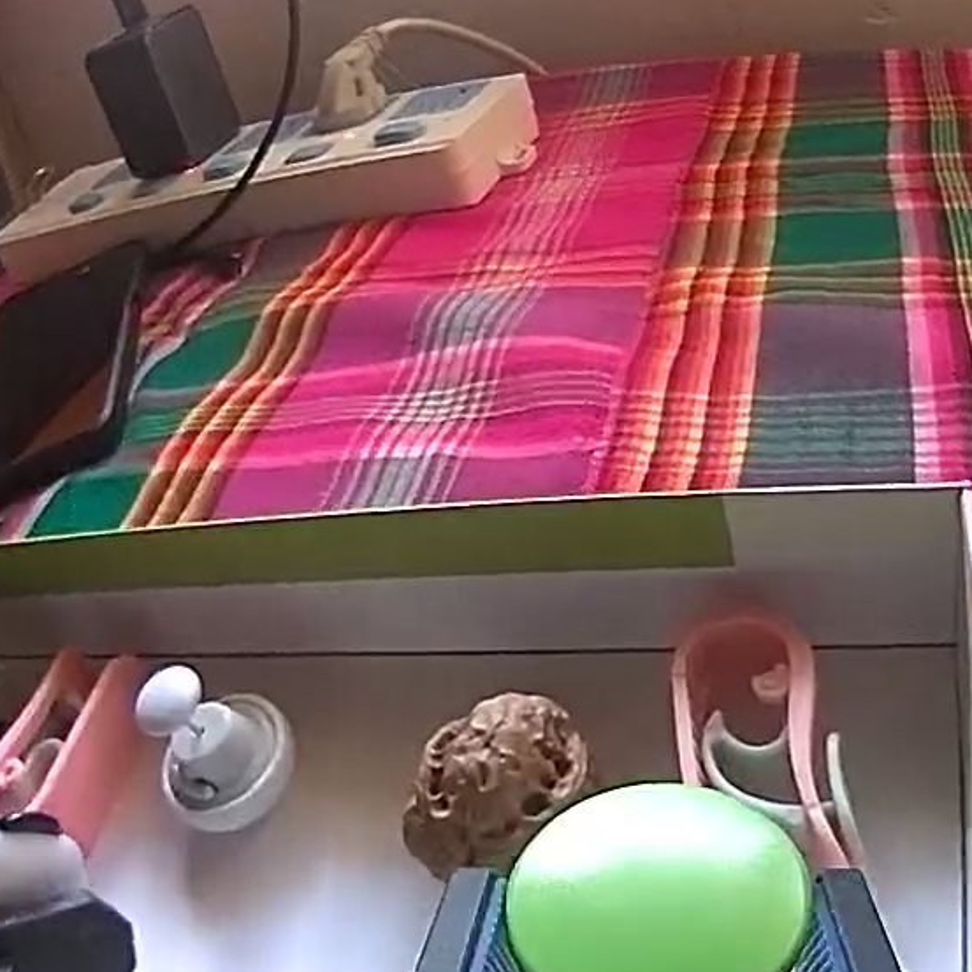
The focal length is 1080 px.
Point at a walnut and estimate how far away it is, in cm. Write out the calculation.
Position in the image: (498, 795)
Edges: (410, 852), (566, 710)
Span in the image = √((566 - 410)² + (852 - 710)²) = 211 px
Actual span ≈ 3.1 cm
Distance = focal length · actual span / span in the image = 1080 · 3.1 / 211 = 15.9 cm
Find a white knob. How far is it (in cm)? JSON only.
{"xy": [211, 751], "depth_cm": 17.0}
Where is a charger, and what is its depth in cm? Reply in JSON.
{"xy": [164, 92], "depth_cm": 37.0}
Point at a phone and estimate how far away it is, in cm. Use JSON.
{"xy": [46, 382], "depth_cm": 31.3}
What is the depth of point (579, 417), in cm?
24.7
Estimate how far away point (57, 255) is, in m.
0.41
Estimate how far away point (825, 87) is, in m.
0.39
